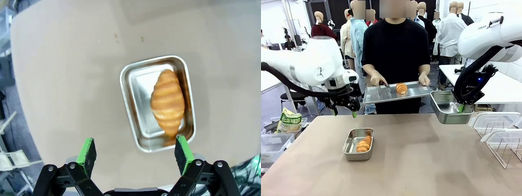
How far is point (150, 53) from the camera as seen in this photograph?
305mm

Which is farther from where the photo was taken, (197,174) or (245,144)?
(245,144)

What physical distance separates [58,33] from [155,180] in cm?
47.5

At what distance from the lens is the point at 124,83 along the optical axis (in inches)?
12.40

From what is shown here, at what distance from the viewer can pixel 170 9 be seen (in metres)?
0.278

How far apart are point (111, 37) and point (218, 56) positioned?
249 mm

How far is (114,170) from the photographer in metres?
0.381

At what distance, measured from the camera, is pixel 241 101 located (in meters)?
0.311

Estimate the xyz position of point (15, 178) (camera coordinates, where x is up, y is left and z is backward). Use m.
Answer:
(-1.173, 1.711, -1.499)

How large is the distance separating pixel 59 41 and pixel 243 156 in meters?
0.621

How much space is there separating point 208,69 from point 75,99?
1.054ft

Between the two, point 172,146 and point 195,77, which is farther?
point 195,77

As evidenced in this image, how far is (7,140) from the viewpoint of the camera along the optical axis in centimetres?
137.4

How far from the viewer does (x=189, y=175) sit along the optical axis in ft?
0.260

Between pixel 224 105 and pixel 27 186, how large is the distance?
8.083 ft

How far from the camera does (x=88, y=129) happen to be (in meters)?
0.357

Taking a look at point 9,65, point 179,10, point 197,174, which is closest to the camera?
point 197,174

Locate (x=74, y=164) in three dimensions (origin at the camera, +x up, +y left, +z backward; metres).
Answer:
(-0.045, 0.039, -0.093)

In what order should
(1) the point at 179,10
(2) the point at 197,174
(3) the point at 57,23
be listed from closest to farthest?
(2) the point at 197,174
(1) the point at 179,10
(3) the point at 57,23

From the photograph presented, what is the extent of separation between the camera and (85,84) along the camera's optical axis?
0.331 m

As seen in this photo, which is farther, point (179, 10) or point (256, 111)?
point (256, 111)

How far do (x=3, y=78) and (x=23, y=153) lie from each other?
2.658ft

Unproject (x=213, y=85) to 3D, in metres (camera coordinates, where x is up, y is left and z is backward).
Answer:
(0.033, -0.194, -0.309)
